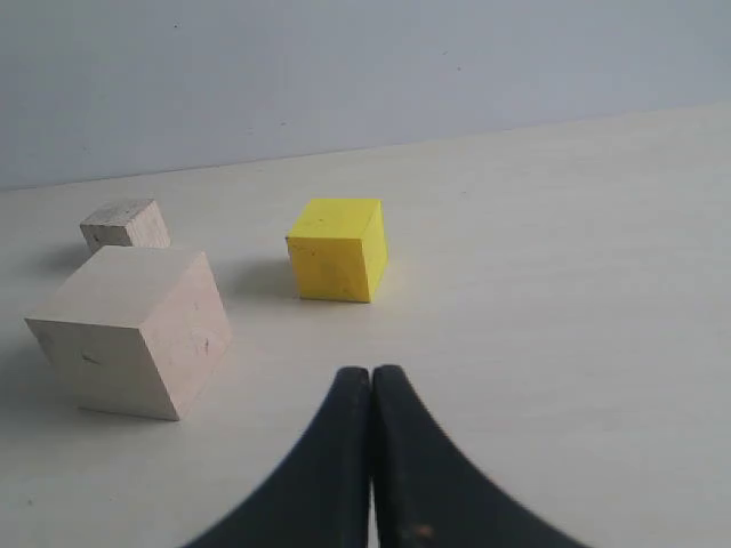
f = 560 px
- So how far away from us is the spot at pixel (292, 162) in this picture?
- 26.9 inches
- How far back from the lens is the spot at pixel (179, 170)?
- 28.1 inches
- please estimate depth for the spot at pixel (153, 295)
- 13.6 inches
